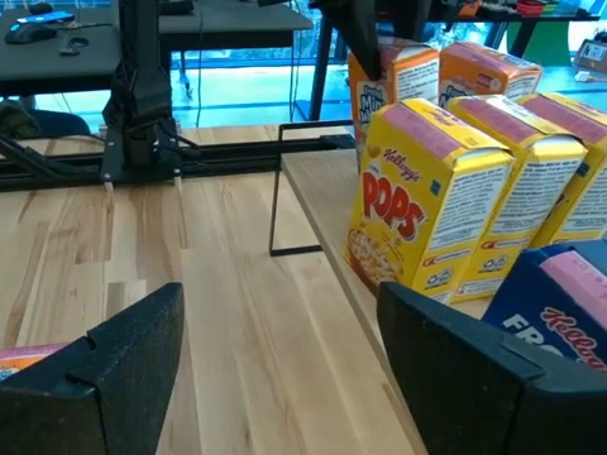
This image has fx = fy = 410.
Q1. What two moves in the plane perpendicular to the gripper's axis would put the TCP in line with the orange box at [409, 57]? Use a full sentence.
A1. The sideways and vertical offset from the gripper's axis to the orange box at [409, 57] is 0.107m right and 0.068m up.

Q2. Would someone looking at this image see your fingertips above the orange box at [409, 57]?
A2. No.

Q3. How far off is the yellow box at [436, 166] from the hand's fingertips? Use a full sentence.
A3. The distance separating the yellow box at [436, 166] from the fingertips is 0.142m.

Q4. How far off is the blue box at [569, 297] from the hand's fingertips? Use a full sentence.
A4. The distance separating the blue box at [569, 297] from the fingertips is 0.098m.

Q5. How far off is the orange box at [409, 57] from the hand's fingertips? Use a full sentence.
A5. The distance separating the orange box at [409, 57] from the fingertips is 0.261m.

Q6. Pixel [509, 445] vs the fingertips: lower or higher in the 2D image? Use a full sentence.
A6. Pixel [509, 445] is lower in the 2D image.

